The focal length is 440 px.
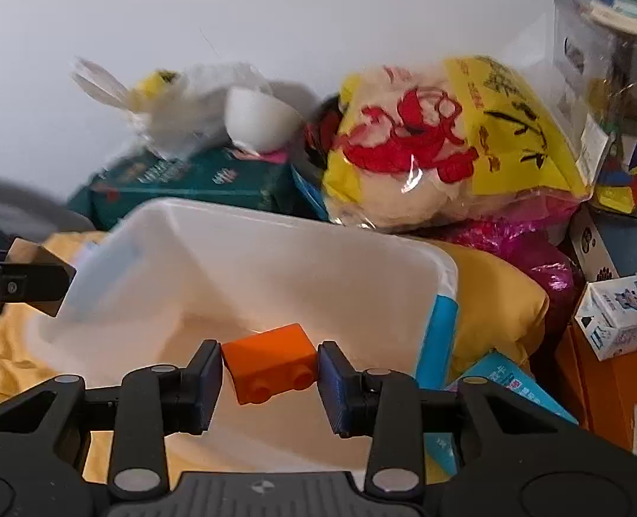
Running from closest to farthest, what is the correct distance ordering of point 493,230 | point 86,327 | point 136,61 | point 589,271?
point 86,327
point 493,230
point 589,271
point 136,61

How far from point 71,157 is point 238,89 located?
0.46m

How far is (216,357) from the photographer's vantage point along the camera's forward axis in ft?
0.41

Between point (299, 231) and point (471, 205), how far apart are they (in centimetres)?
16.0

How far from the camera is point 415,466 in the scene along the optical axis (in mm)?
63

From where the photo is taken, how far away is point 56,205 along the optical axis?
0.85 m

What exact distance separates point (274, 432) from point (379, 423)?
0.29 metres

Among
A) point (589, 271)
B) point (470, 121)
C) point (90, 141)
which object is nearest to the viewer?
point (470, 121)

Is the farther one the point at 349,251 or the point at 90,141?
the point at 90,141

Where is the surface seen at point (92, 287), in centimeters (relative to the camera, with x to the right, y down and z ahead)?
(-18.1, 2.5, 32.0)

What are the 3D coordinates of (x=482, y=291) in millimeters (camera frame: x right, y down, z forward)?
(137, 28, 350)

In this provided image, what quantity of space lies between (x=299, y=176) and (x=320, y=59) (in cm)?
20.1

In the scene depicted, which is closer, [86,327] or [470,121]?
[86,327]

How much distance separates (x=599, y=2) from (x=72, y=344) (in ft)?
1.55

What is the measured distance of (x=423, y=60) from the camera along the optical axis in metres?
0.54

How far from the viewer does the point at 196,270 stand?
0.41 m

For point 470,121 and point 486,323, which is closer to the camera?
point 486,323

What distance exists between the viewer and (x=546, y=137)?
15.01 inches

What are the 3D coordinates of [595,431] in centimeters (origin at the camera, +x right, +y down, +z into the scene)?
(22.0, 13.4, 27.5)

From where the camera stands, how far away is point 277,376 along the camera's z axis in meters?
0.13

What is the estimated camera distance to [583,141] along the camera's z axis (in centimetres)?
34.1

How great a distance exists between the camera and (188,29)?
1.862ft

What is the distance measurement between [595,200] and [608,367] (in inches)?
5.88
